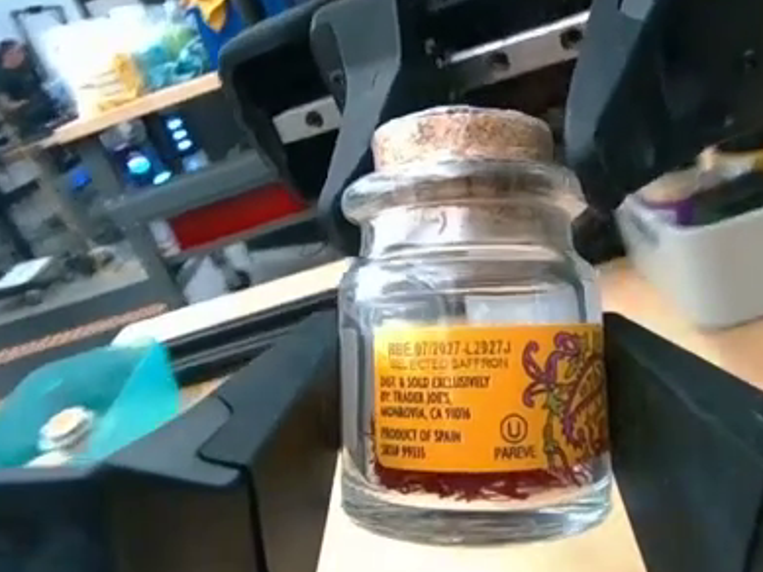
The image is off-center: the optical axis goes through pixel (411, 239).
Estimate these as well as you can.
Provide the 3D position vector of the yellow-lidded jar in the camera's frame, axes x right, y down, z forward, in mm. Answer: 8, 18, 81
